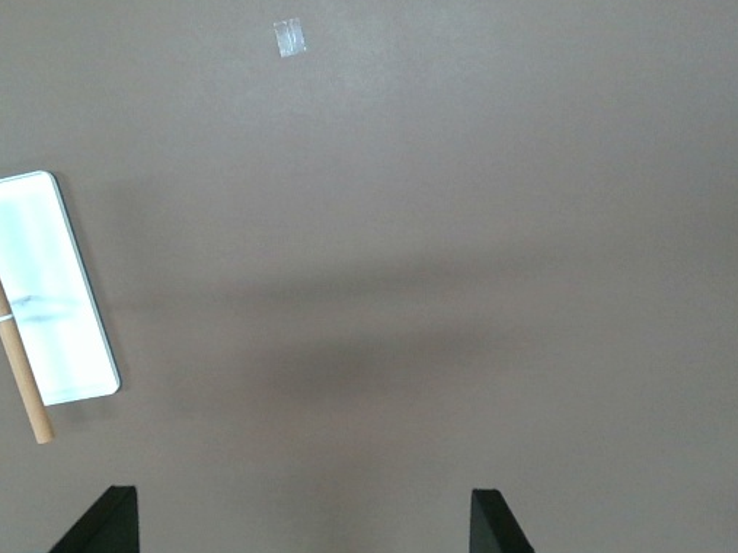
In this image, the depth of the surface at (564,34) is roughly 519 millimetres.
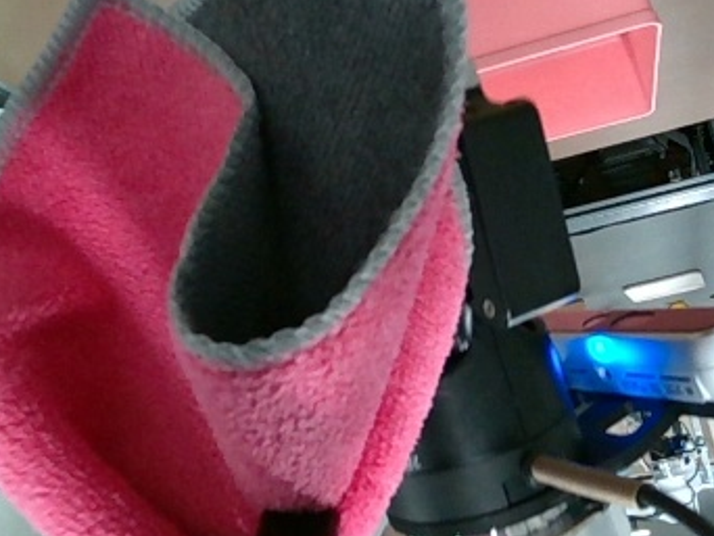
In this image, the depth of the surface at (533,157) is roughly 280 millimetres.
